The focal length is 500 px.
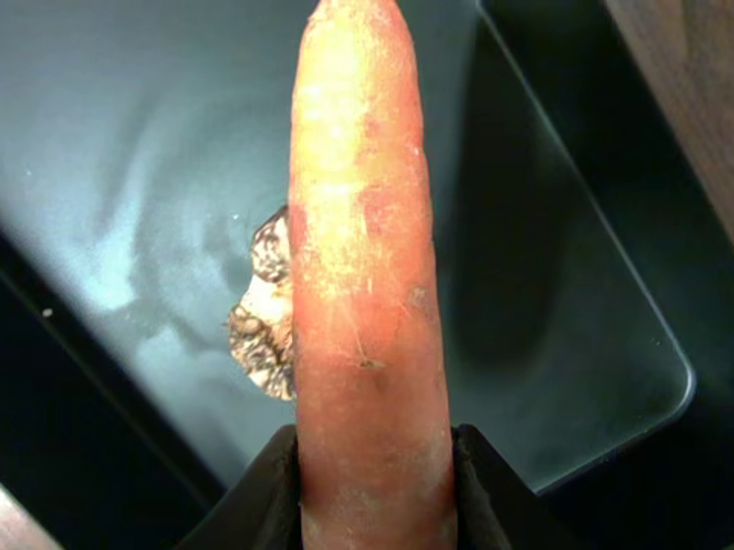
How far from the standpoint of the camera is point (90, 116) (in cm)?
15.1

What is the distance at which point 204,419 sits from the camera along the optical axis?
0.564ft

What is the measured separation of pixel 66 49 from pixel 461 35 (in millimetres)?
115

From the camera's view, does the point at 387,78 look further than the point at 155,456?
No

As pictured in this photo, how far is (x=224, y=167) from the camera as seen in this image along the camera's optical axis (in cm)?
15.3

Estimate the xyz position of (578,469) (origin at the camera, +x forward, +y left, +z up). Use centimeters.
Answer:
(17.2, -7.5, -6.9)

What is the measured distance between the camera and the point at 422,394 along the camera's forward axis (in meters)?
0.08

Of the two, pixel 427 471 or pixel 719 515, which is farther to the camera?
pixel 719 515

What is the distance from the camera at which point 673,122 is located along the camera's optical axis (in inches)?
5.72

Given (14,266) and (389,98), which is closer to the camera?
(389,98)

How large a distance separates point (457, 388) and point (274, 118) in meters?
0.10

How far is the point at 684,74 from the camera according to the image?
0.14 meters

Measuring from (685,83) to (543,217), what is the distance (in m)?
0.06

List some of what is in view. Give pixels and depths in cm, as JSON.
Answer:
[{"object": "shallow tray", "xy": [577, 307], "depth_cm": 15.9}, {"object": "carrot", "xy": [355, 275], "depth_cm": 7.7}]

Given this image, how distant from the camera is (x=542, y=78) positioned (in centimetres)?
14.1

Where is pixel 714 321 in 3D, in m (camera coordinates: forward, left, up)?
(0.134, -0.097, -0.013)

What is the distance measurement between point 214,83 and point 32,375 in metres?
0.11

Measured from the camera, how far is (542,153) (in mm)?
149
